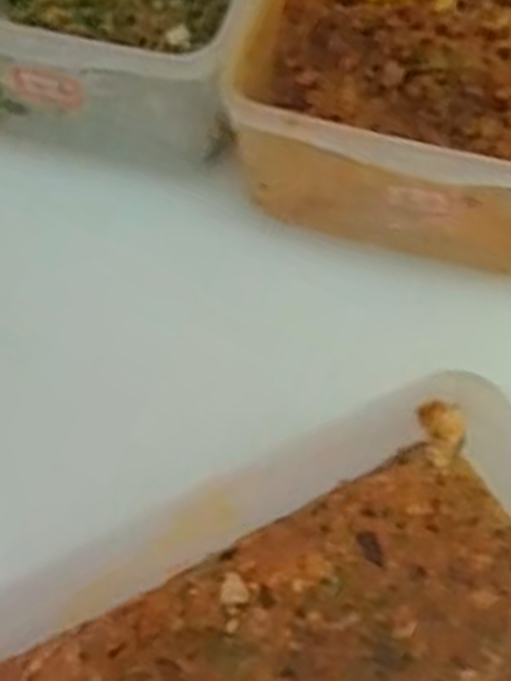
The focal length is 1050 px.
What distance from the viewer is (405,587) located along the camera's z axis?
413 millimetres

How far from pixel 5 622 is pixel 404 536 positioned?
15.9 cm

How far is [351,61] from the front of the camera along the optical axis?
0.548 metres

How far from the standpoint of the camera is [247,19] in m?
0.497

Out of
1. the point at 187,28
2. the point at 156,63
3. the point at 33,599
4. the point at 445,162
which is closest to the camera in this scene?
the point at 33,599

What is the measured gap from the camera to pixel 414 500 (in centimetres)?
42.8

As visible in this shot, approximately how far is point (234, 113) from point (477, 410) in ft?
0.569

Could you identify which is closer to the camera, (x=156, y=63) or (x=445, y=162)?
(x=445, y=162)

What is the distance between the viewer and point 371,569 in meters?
0.417

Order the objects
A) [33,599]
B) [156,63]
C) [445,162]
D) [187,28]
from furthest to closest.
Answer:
[187,28], [156,63], [445,162], [33,599]

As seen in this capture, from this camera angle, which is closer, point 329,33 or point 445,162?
point 445,162

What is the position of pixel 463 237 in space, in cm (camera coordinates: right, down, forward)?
(10.5, -5.2, 52.2)

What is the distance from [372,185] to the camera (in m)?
0.486

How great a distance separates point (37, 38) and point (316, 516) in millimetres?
261

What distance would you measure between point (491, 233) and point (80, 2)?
265 mm

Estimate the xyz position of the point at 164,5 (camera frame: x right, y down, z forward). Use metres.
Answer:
(-0.051, -0.186, 0.575)

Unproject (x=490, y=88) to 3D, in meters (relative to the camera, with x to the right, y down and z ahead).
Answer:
(0.121, -0.130, 0.534)

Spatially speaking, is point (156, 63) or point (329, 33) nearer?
point (156, 63)

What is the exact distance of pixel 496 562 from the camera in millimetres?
413

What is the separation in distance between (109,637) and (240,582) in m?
0.055

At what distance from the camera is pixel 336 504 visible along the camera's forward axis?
43.7 centimetres

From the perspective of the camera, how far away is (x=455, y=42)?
547mm

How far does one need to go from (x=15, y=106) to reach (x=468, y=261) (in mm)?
256
